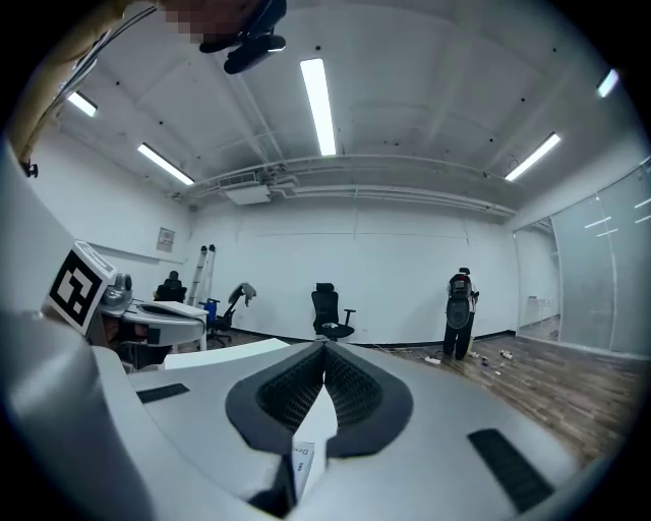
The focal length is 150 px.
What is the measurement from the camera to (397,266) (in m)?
2.669

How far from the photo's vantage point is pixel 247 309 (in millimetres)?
2816

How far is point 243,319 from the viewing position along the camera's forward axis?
2792mm

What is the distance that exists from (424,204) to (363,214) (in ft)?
4.547

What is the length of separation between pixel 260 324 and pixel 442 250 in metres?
3.862

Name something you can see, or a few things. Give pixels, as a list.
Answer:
- pack (305,455)

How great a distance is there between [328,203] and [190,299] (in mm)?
3594

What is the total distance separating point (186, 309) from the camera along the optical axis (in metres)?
1.226

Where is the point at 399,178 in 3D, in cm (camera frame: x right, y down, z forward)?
(148.6, -177.5, 268.9)

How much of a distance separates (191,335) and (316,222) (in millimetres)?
2960

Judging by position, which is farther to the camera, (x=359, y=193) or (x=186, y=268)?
(x=186, y=268)

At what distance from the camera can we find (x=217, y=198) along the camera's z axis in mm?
3266

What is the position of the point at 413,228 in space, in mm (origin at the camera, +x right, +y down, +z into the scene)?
(1724, -742, 2736)

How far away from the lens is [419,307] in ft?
8.272

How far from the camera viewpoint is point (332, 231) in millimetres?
2890

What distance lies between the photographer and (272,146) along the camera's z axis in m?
2.219

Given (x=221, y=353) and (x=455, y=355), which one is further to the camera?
(x=455, y=355)

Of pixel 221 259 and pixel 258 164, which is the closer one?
pixel 258 164
